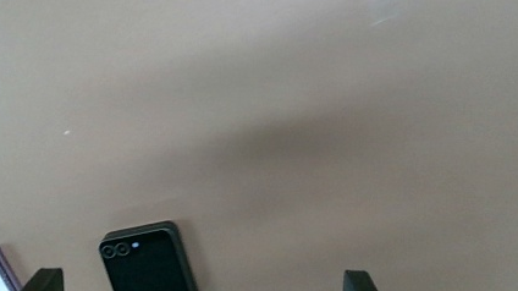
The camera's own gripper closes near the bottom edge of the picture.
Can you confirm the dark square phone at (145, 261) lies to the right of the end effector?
No

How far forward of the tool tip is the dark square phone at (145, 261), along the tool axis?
24.2cm

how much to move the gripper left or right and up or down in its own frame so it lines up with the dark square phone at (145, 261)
6.8cm left / 9.9cm down

